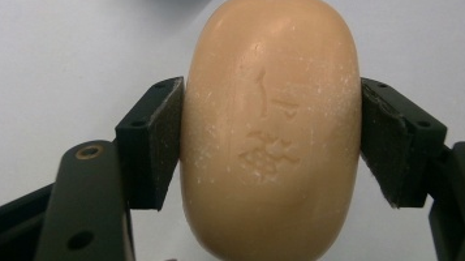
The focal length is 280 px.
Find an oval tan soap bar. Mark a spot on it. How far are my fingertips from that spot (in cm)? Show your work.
Where the fingertips would meet: at (262, 92), depth ≈ 10.8 cm
Oval tan soap bar: at (271, 124), depth ≈ 8.1 cm
Ahead = object depth - fingertip depth = 8.1 - 10.8 = -2.7 cm
Right of the fingertips ≈ 0.1 cm
Down from the fingertips ≈ 1.0 cm
Straight-line distance = √(ahead² + right² + down²) = √((-2.7)² + 0.1² + 1.0²) = 2.9 cm
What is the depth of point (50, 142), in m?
0.211
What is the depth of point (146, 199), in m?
0.078
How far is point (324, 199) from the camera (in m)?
0.083
